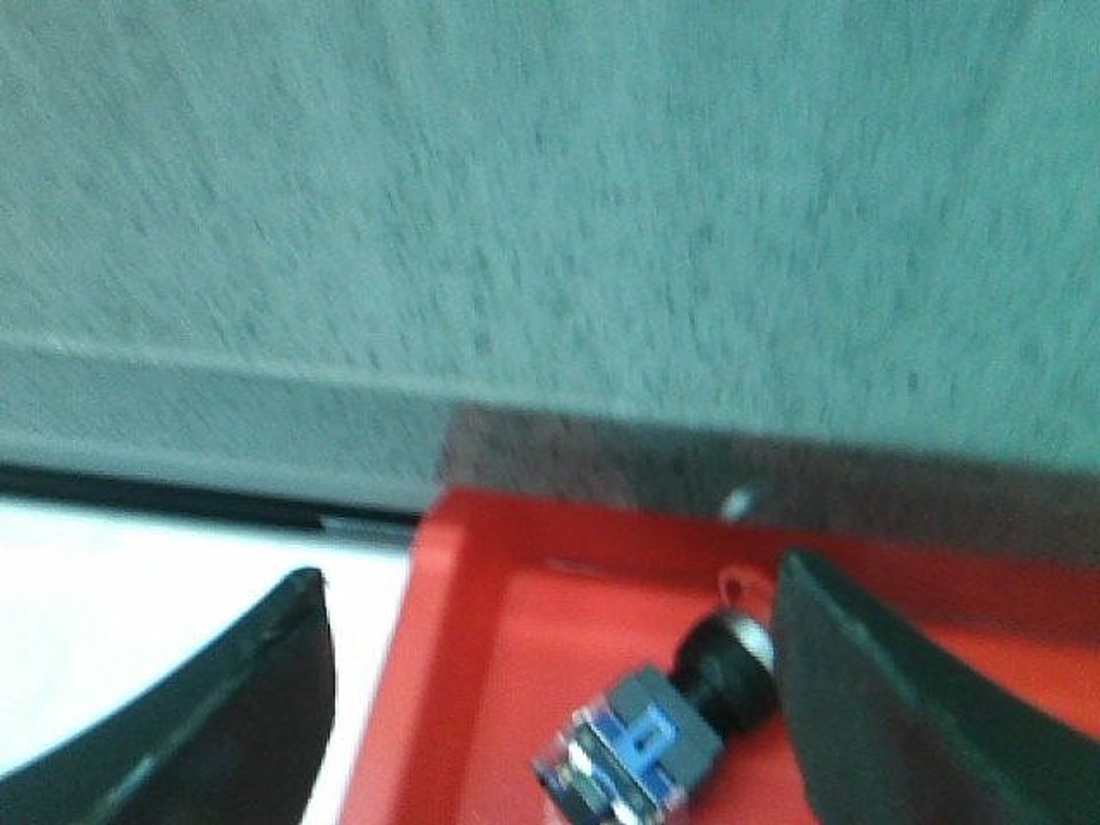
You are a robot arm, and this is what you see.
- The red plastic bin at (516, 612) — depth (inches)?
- The depth of the red plastic bin at (516, 612) is 10.3 inches.
